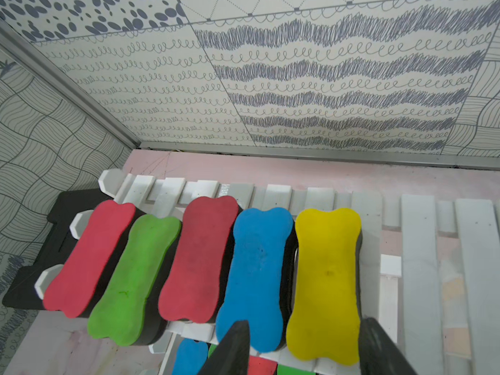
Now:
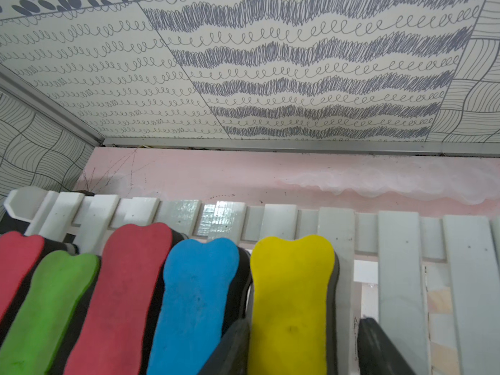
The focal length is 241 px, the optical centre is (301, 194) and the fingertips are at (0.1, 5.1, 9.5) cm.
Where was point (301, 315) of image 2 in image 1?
[336, 263]
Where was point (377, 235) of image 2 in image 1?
[400, 213]
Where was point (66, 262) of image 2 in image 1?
[155, 222]
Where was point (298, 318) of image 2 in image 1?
[334, 265]
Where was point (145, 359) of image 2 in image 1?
[222, 291]
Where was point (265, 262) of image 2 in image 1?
[307, 226]
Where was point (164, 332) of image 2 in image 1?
[236, 273]
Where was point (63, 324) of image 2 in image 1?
[156, 266]
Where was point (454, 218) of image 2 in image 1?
[464, 201]
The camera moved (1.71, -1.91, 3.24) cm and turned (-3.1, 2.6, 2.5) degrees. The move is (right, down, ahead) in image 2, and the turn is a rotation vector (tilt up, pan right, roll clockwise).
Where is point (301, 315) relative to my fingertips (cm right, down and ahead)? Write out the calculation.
In image 1: (336, 263)
Lens distortion: small
Without the rotation = (336, 263) rotated by (3.1, -2.6, -2.5) degrees = (327, 247)
Shift in y = 247 - 315 = -68 px
Pixels from centre = 247 - 194 = 53 px
Depth = (focal length * move down - pixels from centre * move ahead) / shift = (241 * (-1.91) - 53 * 3.24) / (-68) = (-460.31 - 171.72) / (-68) = -632.03 / (-68) = 9.3 cm
Right of the camera ≈ 0.0 cm
Down from the camera ≈ 4.3 cm
From the fingertips = (right, down, depth) - fingertips = (0.0, 4.3, 9.3) - (0.1, 5.1, 9.5) = (-0.1, -0.8, -0.2) cm
Between the fingers? yes
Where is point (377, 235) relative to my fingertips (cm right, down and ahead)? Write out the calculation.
In image 1: (400, 213)
Lens distortion: small
Without the rotation = (400, 213) rotated by (3.1, -2.6, -2.5) degrees = (388, 196)
Shift in y = 196 - 235 = -39 px
Pixels from centre = 196 - 194 = 2 px
Depth = (focal length * move down - pixels from centre * move ahead) / shift = (241 * (-1.91) - 2 * 3.24) / (-39) = (-460.31 - 6.48) / (-39) = -466.79 / (-39) = 12.0 cm
Right of the camera = (x - centre x) * depth / focal length = (377 - 301) * 12.0 / 241 = 3.8 cm
Down from the camera = (y - centre y) * depth / focal length = (235 - 194) * 12.0 / 241 = 2.0 cm
From the fingertips = (right, down, depth) - fingertips = (3.8, 2.0, 12.0) - (0.1, 5.1, 9.5) = (3.7, -3.1, 2.5) cm
Between the fingers? no
